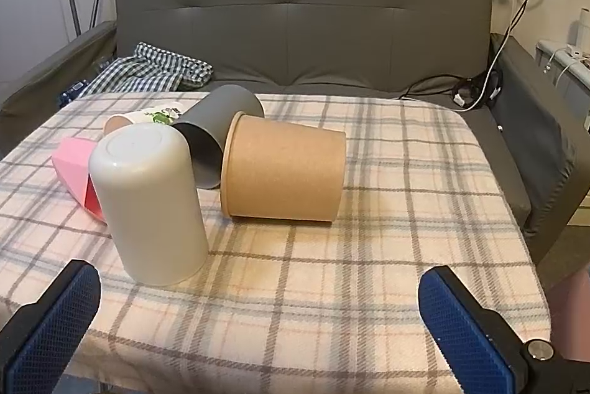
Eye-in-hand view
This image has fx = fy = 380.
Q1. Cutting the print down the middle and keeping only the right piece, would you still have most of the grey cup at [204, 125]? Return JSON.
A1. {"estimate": "no"}

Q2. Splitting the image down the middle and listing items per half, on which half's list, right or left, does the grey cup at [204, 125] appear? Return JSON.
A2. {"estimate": "left"}

